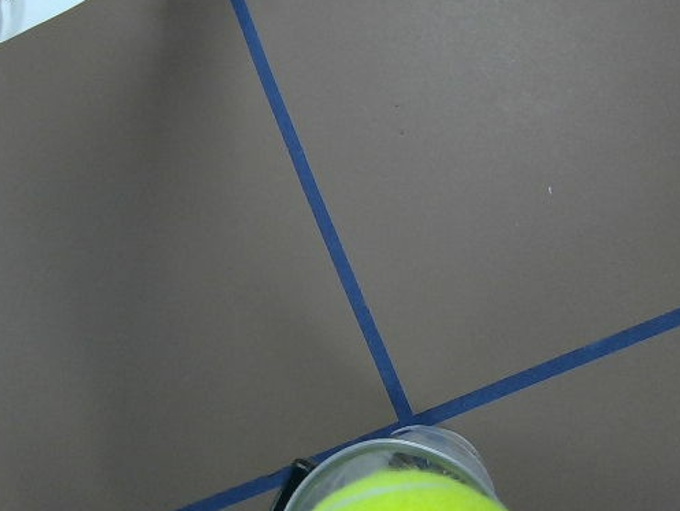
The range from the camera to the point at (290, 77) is 18.4 inches.
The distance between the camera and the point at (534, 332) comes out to 15.6 inches.
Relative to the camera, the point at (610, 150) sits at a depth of 16.2 inches.
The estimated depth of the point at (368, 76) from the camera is 18.0 inches.
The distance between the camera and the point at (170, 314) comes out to 17.5 inches.
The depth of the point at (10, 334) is 18.3 inches.
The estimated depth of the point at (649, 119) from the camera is 16.2 inches.
